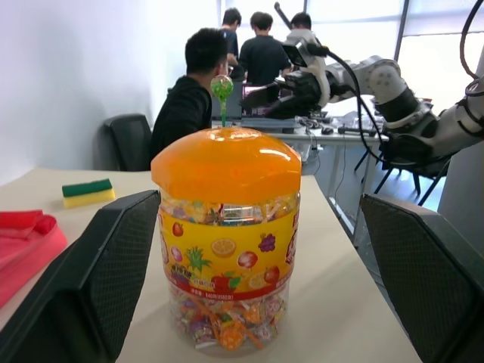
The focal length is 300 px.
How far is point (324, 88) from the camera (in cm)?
41.2
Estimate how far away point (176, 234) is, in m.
0.25
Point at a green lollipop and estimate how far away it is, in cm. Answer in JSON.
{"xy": [221, 85], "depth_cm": 33.3}
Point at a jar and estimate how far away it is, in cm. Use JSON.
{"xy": [229, 181], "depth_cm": 22.5}
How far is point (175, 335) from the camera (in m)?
0.32
